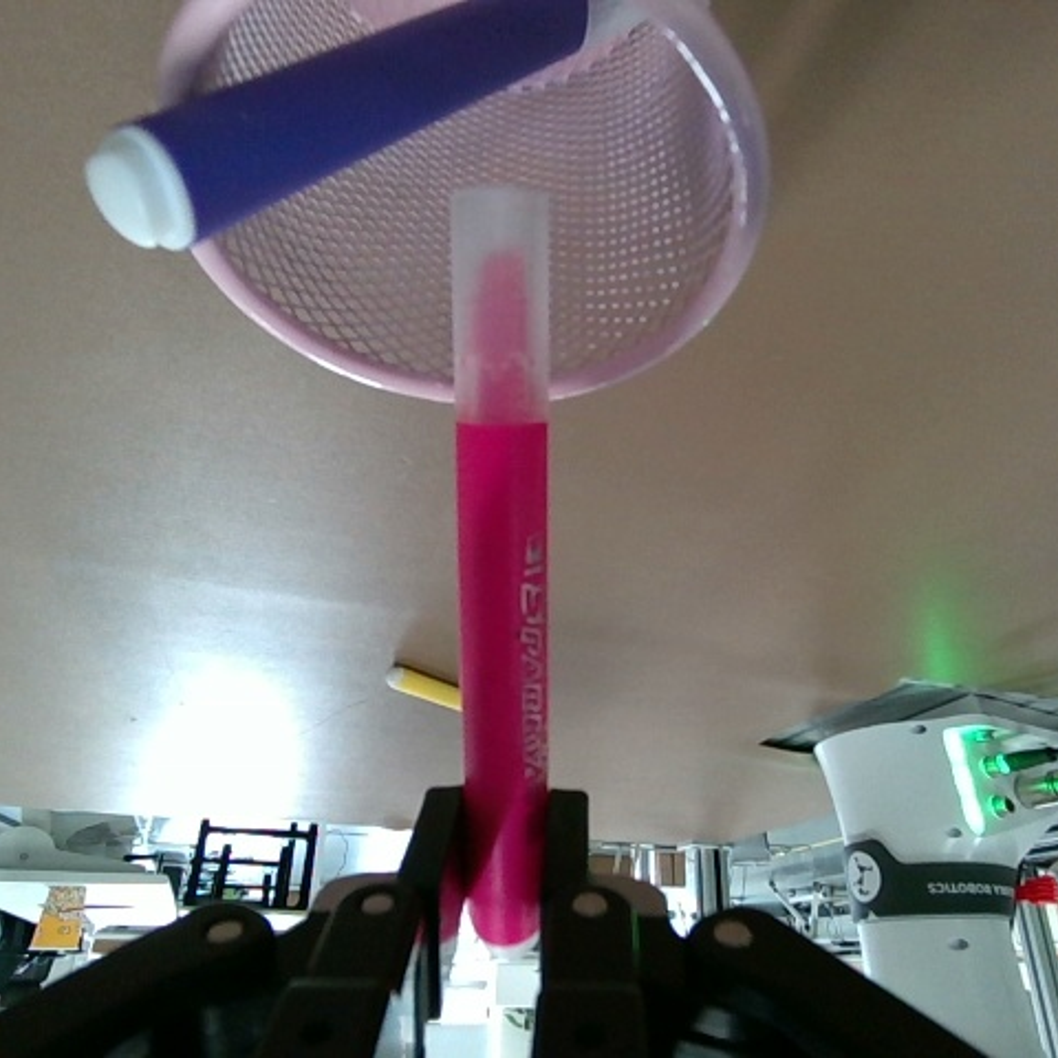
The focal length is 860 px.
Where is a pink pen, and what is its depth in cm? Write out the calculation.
Location: (501, 660)
Opposite edges: (493, 946), (505, 188)
Size in pixels = sqrt((505 - 493)**2 + (946 - 188)**2) = 758 px
Actual size ~ 12.2 cm
Depth = focal length * actual size / size in pixels = 860 * 12.2 / 758 = 13.8 cm
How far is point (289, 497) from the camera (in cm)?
39.4
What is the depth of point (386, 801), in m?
1.02
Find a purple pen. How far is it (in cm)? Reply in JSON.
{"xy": [333, 115], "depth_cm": 11.6}
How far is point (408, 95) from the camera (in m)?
0.12
